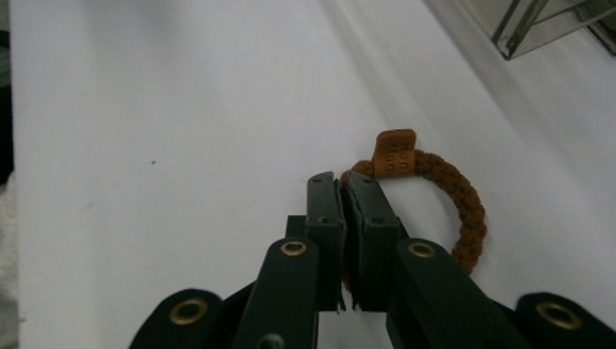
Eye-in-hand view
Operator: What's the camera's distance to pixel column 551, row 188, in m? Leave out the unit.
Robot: 0.107
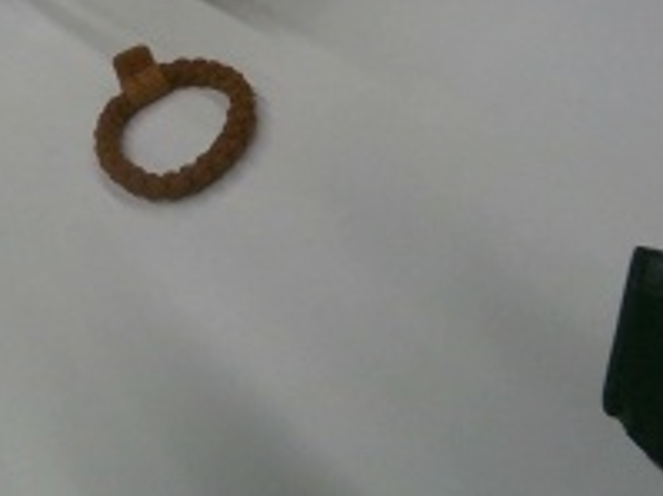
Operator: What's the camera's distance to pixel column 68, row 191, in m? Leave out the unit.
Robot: 0.213
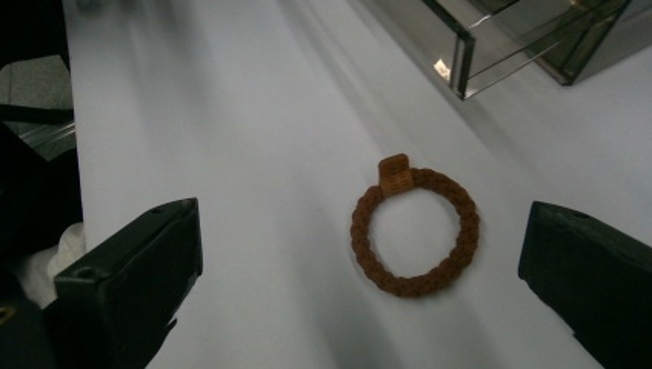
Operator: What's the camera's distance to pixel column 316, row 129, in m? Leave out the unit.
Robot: 0.172
